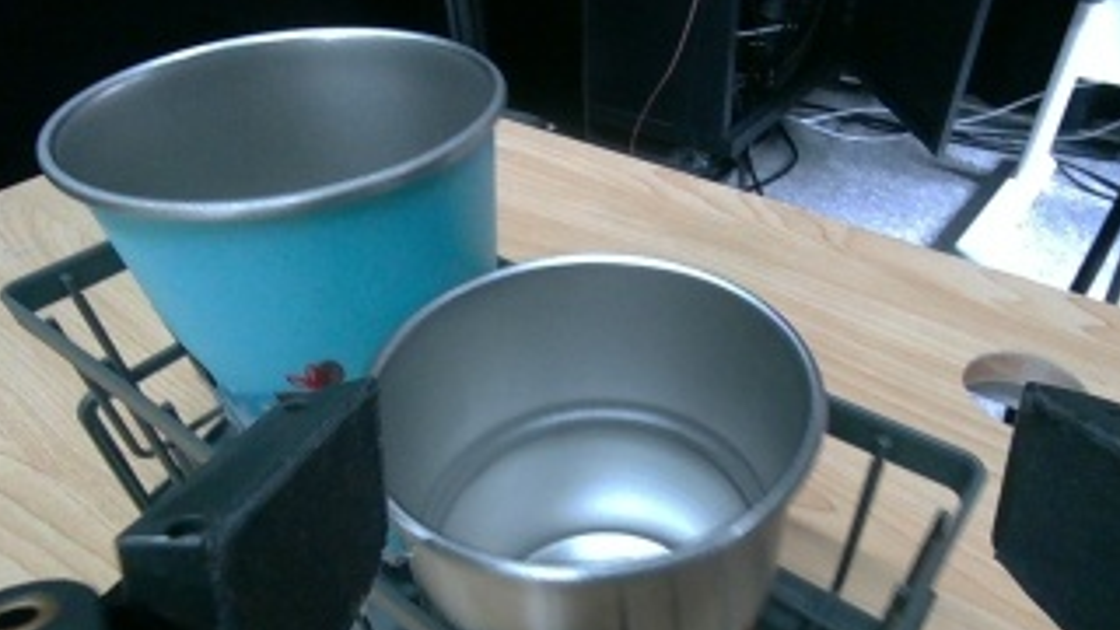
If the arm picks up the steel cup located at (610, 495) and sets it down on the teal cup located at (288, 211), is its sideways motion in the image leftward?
Yes.
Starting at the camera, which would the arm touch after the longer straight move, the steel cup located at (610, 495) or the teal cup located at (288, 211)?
The steel cup.
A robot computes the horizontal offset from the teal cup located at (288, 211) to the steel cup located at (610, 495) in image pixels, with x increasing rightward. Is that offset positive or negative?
Positive.
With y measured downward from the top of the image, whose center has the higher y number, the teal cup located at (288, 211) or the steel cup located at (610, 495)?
The steel cup.
